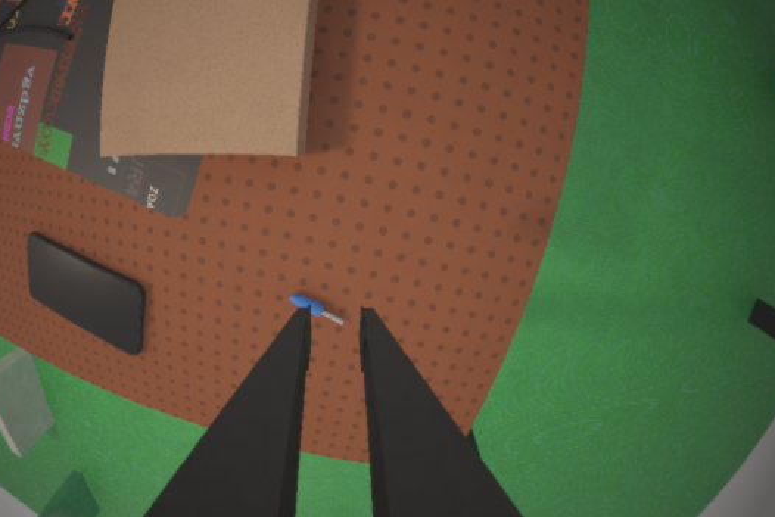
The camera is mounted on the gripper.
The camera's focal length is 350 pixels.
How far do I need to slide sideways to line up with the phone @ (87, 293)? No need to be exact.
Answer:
Left 22 centimeters
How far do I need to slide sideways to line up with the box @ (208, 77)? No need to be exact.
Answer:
Left 8 centimeters
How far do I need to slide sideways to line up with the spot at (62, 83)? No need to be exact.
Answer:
Left 24 centimeters
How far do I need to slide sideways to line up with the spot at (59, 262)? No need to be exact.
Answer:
Left 26 centimeters
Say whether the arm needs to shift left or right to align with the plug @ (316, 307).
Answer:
Left
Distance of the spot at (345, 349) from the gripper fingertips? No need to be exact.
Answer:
14 centimeters
